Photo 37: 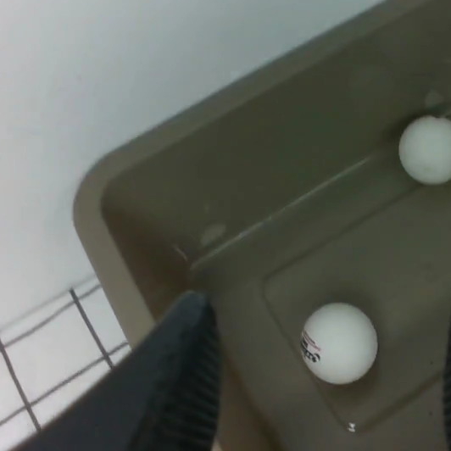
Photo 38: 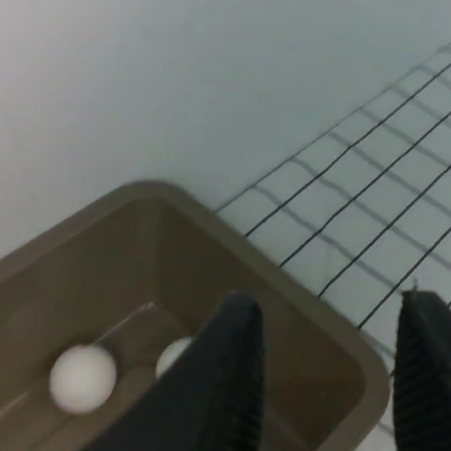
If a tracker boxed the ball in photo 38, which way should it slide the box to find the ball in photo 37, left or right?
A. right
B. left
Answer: A
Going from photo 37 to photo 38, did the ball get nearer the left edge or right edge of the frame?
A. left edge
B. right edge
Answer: A
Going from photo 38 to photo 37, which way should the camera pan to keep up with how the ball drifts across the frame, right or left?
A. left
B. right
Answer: B
